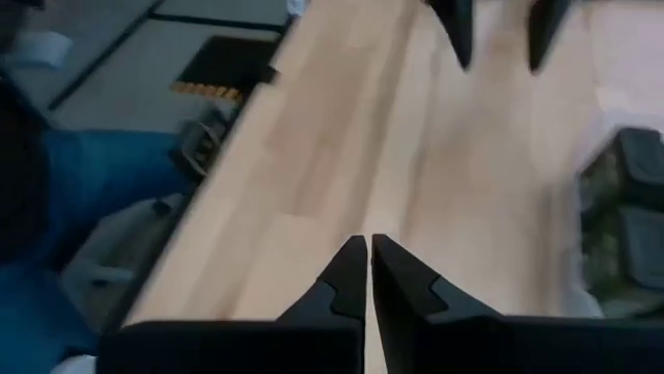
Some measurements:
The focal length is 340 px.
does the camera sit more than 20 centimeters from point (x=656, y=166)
Yes

